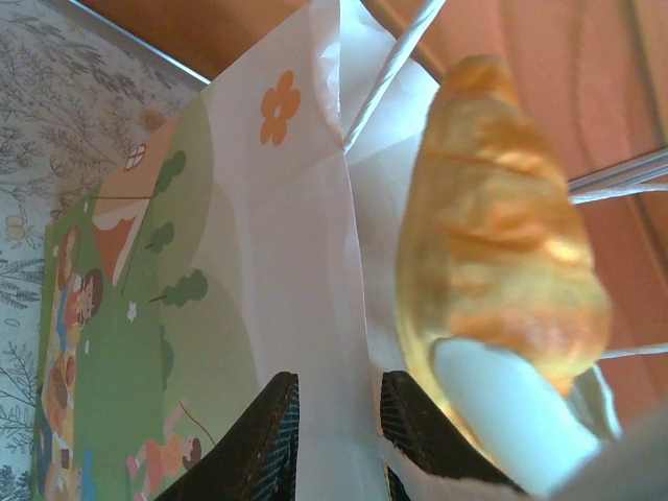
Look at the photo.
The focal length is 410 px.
Prompt: Estimate the true distance between the point at (620,156) and the point at (627,381). Report lengths in metres. Roughly is fine.
Response: 0.38 m

Prompt: Checking: how far is the point at (27,199) from the point at (625,377)? Report lengths in metres. Roughly is fine.
Response: 0.83 m

Prompt: Which one is closer to the lens, the point at (75,187) or the point at (126,259), in this image?
Response: the point at (126,259)

Prompt: What is the distance between the camera and the point at (627,381)? Report lengths in metres. Roughly is fine.
Response: 0.66 m

Prompt: depth from camera for the point at (625,377)
Report lengths in metres. Roughly is fine.
Response: 0.66 m

